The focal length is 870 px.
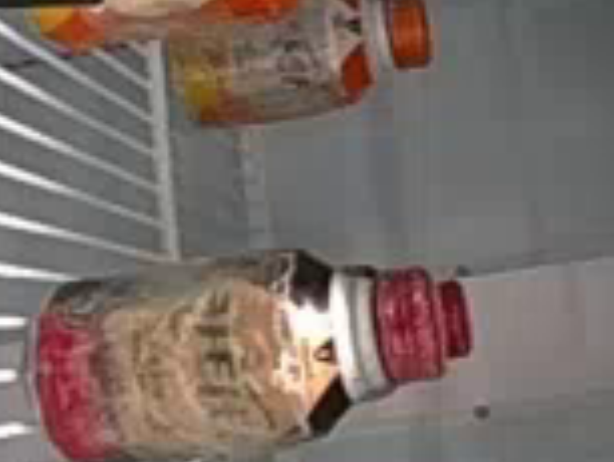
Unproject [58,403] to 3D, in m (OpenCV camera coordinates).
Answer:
(-0.077, 0.055, 0.288)

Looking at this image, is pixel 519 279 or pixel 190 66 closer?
pixel 190 66

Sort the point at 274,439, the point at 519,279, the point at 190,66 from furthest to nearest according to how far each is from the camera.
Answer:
the point at 519,279 > the point at 190,66 > the point at 274,439

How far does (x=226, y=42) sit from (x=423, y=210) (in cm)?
19.6

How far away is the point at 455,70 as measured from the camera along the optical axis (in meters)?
0.57

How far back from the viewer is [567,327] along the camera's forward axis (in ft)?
1.75

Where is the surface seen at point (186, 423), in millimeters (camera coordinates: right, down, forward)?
(-37, 61, 282)

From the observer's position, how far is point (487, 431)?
54.3 centimetres

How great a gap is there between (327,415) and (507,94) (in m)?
0.34

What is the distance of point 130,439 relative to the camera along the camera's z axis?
0.946ft

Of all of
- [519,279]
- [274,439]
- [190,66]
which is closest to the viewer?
[274,439]

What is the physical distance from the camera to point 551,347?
53.4cm

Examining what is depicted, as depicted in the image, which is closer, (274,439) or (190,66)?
(274,439)

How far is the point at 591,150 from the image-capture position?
546mm

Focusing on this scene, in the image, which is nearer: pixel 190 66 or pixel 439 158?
pixel 190 66

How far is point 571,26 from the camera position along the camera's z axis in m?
0.55

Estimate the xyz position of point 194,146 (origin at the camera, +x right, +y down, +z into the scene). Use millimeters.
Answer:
(-65, -50, 539)

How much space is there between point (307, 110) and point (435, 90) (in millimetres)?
159

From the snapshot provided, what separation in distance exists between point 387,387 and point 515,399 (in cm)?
27.2

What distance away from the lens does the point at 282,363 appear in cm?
27.4

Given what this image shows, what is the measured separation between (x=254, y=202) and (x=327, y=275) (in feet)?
1.01

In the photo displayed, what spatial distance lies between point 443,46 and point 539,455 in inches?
10.80

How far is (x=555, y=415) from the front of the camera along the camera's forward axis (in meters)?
0.53
